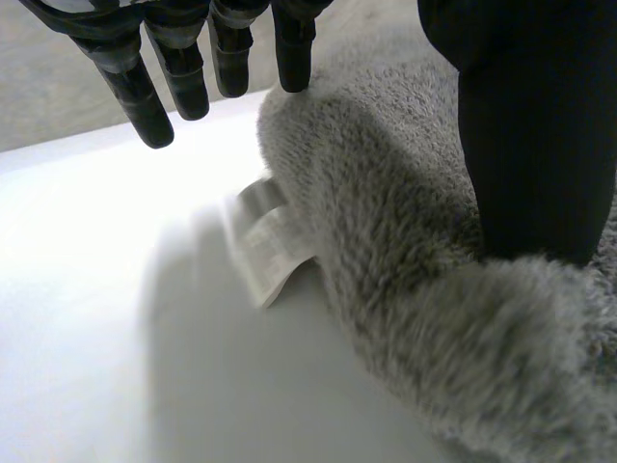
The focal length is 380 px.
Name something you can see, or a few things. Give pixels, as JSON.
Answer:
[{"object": "white label", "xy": [265, 241]}, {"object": "towel", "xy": [386, 241]}]

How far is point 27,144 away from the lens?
1.850ft

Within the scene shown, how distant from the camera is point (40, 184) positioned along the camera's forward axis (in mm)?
355

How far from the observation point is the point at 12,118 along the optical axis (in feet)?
1.786

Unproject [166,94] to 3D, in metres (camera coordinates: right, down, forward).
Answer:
(-0.224, -0.220, 0.590)

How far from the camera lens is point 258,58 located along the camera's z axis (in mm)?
609

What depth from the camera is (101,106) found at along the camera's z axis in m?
0.572

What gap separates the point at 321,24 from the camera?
615 mm

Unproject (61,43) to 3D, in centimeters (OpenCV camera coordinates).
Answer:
(-34.6, -26.6, 52.3)

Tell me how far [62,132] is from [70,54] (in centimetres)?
11.4

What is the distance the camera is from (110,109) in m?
0.577

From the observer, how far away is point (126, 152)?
40.4 cm
